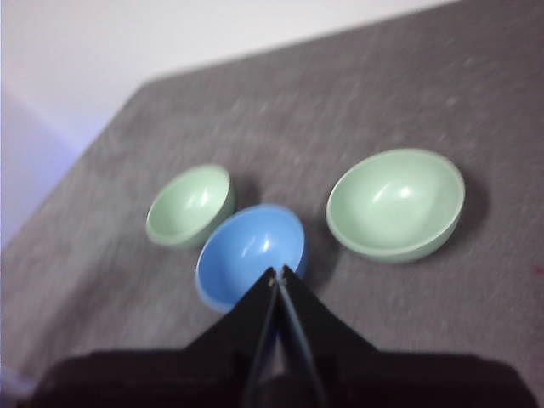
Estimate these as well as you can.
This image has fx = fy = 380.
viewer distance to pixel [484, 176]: 42 centimetres
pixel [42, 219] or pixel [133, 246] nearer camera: Pixel [133, 246]
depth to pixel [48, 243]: 74 centimetres
